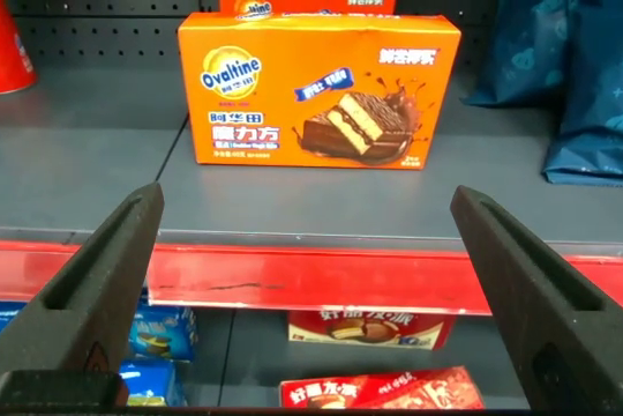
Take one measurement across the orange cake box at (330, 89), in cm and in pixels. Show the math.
Physical span: about 18.5 cm
Endpoints: (186, 86), (443, 93)
Span in pixels = sqrt((443 - 186)^2 + (93 - 86)^2) = 257 px
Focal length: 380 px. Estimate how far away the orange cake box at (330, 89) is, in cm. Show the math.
Depth = focal length * physical span / span in pixels = 380 * 18.5 / 257 = 27.4 cm
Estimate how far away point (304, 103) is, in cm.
27.5
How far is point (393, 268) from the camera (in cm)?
23.5
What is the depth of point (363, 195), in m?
0.272
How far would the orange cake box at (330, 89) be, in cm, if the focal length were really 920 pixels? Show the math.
Depth = focal length * physical span / span in pixels = 920 * 18.5 / 257 = 66.2 cm
